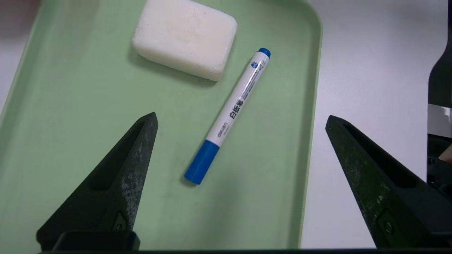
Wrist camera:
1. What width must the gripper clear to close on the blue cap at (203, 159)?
0.6in
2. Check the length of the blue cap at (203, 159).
1.5in
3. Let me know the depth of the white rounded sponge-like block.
7.8in
